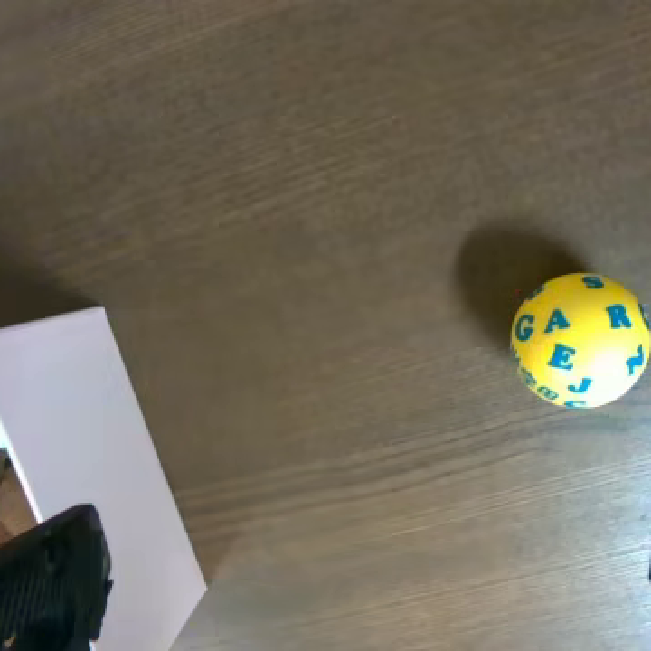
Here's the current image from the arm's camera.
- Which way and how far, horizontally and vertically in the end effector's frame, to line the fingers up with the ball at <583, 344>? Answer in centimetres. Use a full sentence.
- The alignment correction needed for the ball at <583, 344> in the end effector's frame is 8.6 centimeters right and 4.6 centimeters down.
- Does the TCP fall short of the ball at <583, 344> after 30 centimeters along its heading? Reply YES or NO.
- NO
